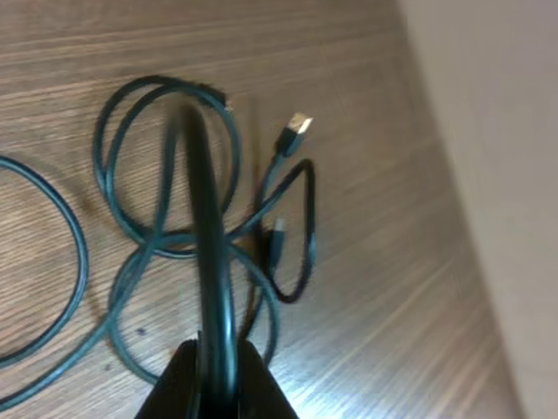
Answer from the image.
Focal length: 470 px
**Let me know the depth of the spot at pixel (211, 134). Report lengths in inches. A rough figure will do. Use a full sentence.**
Along the camera's viewing axis, the spot at pixel (211, 134) is 13 in out.

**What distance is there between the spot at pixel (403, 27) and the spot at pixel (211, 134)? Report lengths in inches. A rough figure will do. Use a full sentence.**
The 3D distance between the spot at pixel (403, 27) and the spot at pixel (211, 134) comes to 12 in.

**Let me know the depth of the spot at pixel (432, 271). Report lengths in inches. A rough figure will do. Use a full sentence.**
Measured from the camera, the spot at pixel (432, 271) is 19 in away.

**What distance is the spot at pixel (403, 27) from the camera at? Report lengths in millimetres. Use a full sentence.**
From the lens, the spot at pixel (403, 27) is about 509 mm away.

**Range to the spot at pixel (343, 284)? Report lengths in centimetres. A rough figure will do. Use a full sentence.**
The depth of the spot at pixel (343, 284) is 40 cm.

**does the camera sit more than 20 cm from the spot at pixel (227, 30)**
Yes.

